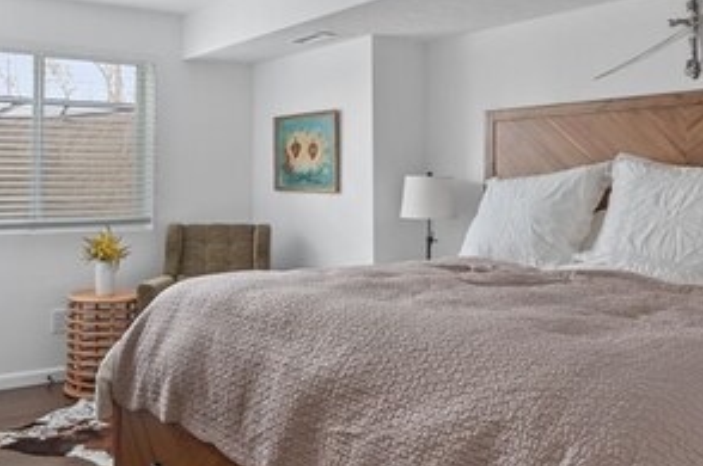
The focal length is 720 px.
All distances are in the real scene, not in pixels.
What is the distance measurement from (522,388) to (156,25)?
4.10 meters

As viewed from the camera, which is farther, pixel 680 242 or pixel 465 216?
pixel 465 216

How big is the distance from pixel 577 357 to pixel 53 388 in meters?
3.59

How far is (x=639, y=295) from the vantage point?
2.46 m

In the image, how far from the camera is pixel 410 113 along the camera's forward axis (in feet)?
15.1

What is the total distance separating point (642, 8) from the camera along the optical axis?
142 inches

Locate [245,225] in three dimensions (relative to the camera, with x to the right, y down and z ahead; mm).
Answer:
(-756, -52, 4959)

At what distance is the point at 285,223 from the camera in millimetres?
5140

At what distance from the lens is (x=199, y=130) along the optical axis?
509 centimetres

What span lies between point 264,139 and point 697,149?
281 centimetres

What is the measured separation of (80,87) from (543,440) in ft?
13.1

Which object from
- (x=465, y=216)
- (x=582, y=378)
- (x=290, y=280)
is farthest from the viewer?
(x=465, y=216)

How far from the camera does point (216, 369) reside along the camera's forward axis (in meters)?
2.13

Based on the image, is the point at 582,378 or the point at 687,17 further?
the point at 687,17

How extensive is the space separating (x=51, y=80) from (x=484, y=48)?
8.78ft

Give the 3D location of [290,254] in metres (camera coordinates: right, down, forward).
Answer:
(-0.45, 0.15, 5.10)

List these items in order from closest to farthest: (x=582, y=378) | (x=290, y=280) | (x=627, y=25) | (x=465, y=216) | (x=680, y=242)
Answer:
1. (x=582, y=378)
2. (x=290, y=280)
3. (x=680, y=242)
4. (x=627, y=25)
5. (x=465, y=216)

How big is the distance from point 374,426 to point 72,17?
3766mm

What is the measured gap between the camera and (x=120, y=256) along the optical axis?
4.30m

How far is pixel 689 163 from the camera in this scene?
347 centimetres

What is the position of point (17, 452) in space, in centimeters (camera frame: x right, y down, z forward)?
(-156, 104, 319)

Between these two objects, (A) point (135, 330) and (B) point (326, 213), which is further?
(B) point (326, 213)

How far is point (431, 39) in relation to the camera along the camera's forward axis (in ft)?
14.9
